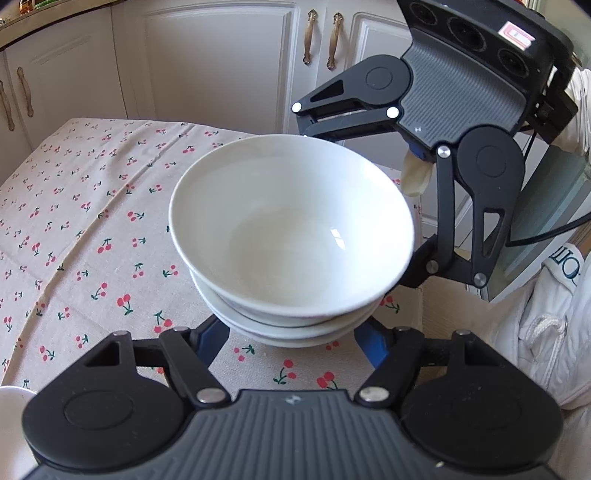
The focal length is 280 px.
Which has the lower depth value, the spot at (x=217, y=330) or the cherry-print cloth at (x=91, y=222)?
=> The spot at (x=217, y=330).
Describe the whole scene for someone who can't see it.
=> A white bowl sits on top of other white dishes on a table covered with a pale cloth printed with small red cherries. A black gripper reaches in from the bottom of the view, and another black robotic device is at the upper right. White cabinets with metal handles stand in the background.
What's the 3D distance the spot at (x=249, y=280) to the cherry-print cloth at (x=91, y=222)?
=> Approx. 193 mm.
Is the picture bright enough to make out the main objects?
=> Yes, the scene is well lit and the main objects are easy to make out.
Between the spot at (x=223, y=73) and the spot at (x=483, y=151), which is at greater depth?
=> The spot at (x=223, y=73).
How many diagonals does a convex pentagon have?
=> A convex pentagon has five diagonals.
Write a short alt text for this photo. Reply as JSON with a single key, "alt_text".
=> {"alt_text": "A black robotic gripper reaching toward a stack of white dishes on a patterned tablecloth, with another gripper opposite"}
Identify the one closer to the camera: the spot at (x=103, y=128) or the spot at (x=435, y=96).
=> The spot at (x=435, y=96).
